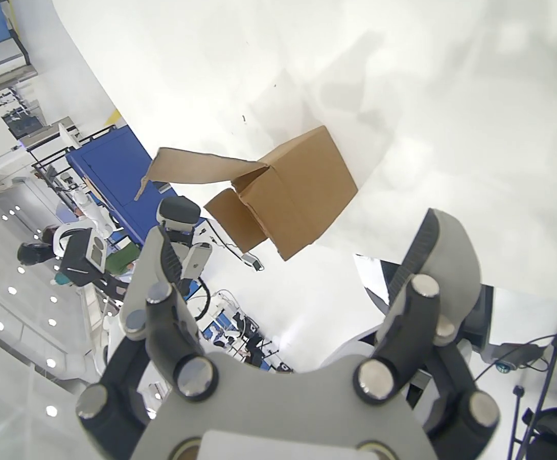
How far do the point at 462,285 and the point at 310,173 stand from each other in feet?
0.503

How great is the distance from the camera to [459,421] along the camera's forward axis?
61 mm

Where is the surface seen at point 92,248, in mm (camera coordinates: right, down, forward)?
(-211, 22, 280)

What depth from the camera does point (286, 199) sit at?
0.200 metres

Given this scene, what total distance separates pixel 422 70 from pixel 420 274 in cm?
14.7

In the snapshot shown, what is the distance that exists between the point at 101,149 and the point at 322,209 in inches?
49.65

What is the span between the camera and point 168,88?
370 millimetres

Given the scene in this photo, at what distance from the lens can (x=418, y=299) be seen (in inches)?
2.96

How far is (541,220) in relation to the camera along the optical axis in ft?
0.527

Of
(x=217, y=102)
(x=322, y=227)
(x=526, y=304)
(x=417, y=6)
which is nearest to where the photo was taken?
(x=417, y=6)

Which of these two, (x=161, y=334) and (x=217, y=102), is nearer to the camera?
(x=161, y=334)

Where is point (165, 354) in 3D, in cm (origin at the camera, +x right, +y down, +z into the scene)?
(-3.1, 3.5, 7.0)

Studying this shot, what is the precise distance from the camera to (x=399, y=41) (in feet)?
0.482

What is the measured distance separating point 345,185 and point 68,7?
2.130ft

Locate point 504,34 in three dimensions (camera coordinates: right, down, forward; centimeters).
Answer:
(12.2, -10.5, 11.3)

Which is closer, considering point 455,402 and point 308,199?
point 455,402

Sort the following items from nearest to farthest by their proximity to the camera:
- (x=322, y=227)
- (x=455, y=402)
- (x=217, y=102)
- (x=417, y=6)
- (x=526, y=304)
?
(x=455, y=402)
(x=417, y=6)
(x=322, y=227)
(x=217, y=102)
(x=526, y=304)

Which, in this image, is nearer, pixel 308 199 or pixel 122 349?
pixel 122 349

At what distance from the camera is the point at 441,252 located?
82 millimetres

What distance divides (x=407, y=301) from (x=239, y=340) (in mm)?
4340

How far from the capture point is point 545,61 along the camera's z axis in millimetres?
109

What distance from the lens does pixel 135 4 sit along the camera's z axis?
0.290 m

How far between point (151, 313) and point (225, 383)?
1.36 inches
